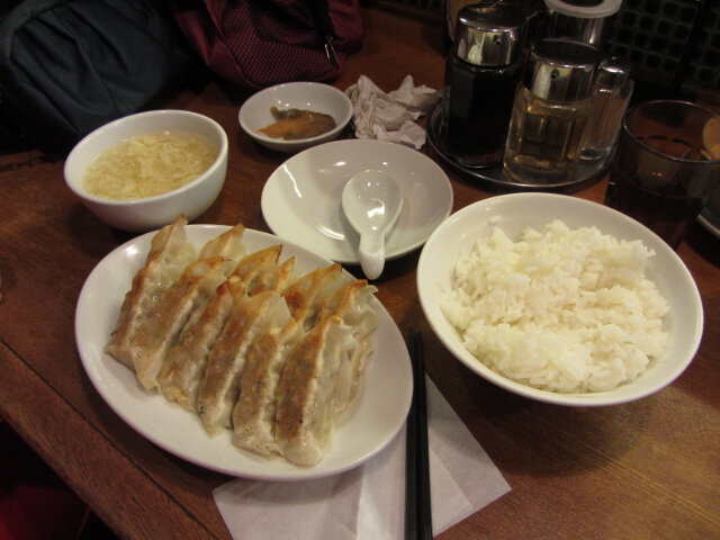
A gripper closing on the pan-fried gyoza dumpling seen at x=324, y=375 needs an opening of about 4.2 cm.
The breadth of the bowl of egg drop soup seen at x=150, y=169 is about 12.6 cm.
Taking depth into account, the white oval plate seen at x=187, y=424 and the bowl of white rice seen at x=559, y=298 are 23.3 cm apart.
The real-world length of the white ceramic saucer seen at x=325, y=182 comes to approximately 15.1 cm.
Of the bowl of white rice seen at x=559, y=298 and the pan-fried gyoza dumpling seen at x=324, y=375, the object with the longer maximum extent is the bowl of white rice.
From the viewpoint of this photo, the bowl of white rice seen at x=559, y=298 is 41.1 cm away.
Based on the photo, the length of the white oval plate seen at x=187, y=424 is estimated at 19.5 cm.
